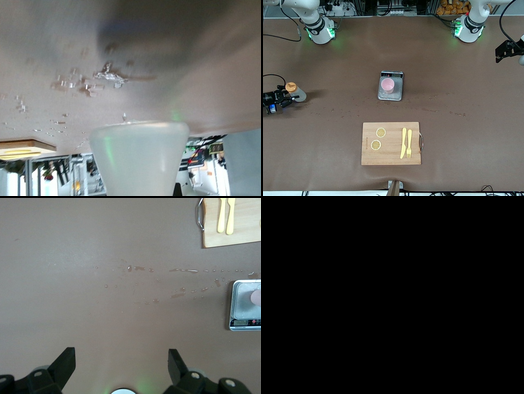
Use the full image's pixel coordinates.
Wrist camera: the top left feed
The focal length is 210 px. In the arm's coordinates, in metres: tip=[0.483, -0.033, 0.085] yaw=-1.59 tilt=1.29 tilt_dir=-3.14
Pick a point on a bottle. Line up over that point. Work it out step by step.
Bottle: pixel (139, 170)
Spot straight below the gripper: (136, 82)
Error right in the image: about 0.000 m
Error up in the image: about 0.043 m (as if seen from straight overhead; perspective puts the point's pixel below the landing spot)
Image right, in the arm's axes = (cos(yaw), sin(yaw)) = (cos(-1.59), sin(-1.59)) = (-0.019, -1.000)
Image up, in the arm's axes = (-sin(yaw), cos(yaw)) = (1.000, -0.019)
Move = error right * image right + error up * image up = 0.000 * (-0.019, -1.000) + 0.043 * (1.000, -0.019) = (0.043, -0.001) m
Goal = tip + move = (0.483, -0.033) + (0.043, -0.001) = (0.526, -0.034) m
Length of the move = sqrt(0.043^2 + (-0.001)^2) = 0.043 m
Lined up before moving (within 0.02 m)? 0.043 >= 0.02, so no
